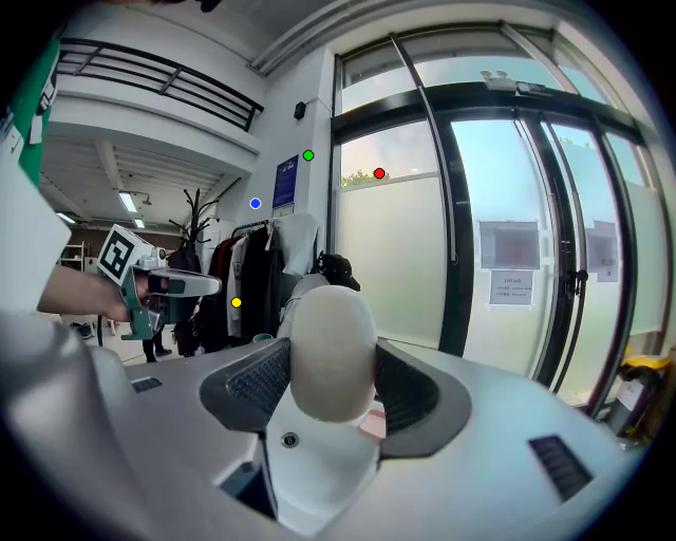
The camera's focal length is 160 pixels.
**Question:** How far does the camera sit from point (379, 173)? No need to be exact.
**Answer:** 122 cm.

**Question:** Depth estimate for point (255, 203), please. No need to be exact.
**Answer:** 158 cm.

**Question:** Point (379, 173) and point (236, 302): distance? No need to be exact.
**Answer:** 149 cm.

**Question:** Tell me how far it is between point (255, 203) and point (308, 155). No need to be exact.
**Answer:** 80 cm.

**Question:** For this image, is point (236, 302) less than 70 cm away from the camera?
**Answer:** No.

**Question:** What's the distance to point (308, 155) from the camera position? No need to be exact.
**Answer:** 117 cm.

